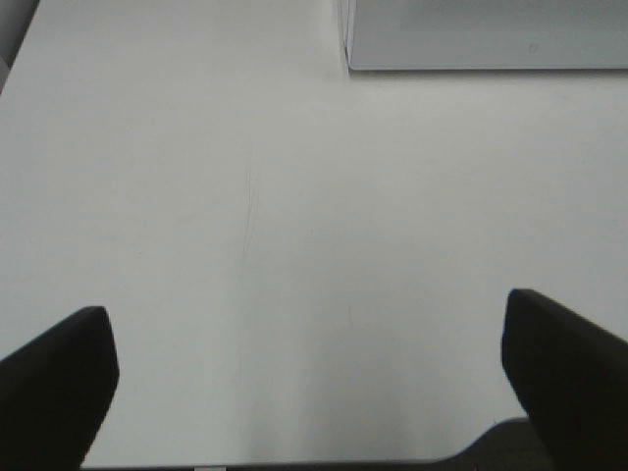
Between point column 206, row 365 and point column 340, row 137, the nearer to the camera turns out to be point column 206, row 365.
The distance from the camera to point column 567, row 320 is 10.0 cm.
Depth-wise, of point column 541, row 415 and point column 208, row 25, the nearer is point column 541, row 415.
